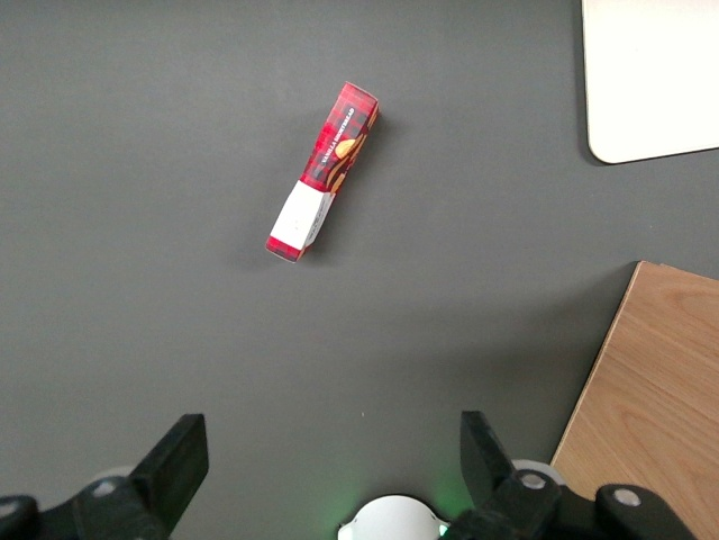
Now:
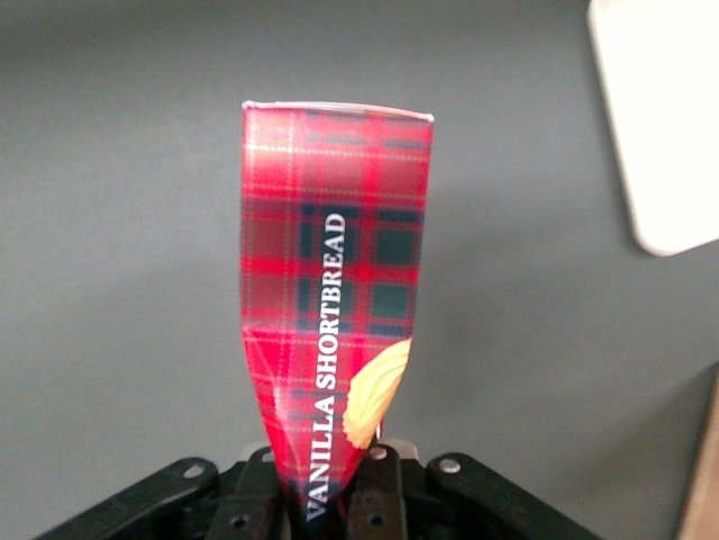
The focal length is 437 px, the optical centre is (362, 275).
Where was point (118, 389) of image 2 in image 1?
[196, 184]
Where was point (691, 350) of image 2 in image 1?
[617, 247]
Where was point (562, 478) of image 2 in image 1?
[501, 328]
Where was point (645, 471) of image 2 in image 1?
[566, 338]
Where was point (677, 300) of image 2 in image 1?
[614, 205]
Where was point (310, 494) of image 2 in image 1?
moved
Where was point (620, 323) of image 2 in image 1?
[567, 213]
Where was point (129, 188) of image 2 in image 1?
[236, 38]
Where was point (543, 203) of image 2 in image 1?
[524, 107]
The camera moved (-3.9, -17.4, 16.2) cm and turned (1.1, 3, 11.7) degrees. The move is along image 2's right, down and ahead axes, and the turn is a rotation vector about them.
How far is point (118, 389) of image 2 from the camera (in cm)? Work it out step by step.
In image 1: (196, 184)
Lens distortion: small
Without the rotation = (196, 184) rotated by (-1.1, -3, -11.7) degrees = (155, 229)
Shift in y = 229 - 389 = -160 px
Pixels from centre = 229 - 275 = -46 px
Depth = (focal length * move down - pixels from centre * move ahead) / shift = (437 * (-17.4) - (-46) * 16.2) / (-160) = (-7603.8 - (-745.2)) / (-160) = -6858.6 / (-160) = 42.9 cm
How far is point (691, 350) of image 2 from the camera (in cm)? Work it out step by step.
In image 1: (617, 247)
Lens distortion: small
Without the rotation = (617, 247) rotated by (-1.1, -3, -11.7) degrees = (577, 209)
Shift in y = 209 - 350 = -141 px
Pixels from centre = 209 - 275 = -66 px
Depth = (focal length * move down - pixels from centre * move ahead) / shift = (437 * (-17.4) - (-66) * 16.2) / (-141) = (-7603.8 - (-1069.2)) / (-141) = -6534.6 / (-141) = 46.3 cm
